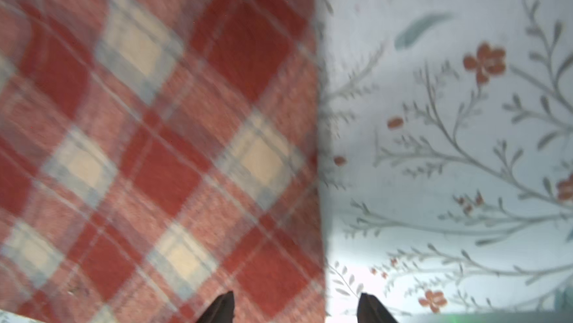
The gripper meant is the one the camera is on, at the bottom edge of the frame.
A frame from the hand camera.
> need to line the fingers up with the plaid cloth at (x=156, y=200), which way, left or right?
Looks like left.
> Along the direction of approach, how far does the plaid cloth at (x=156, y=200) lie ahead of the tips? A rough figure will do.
Around 7 cm to go.
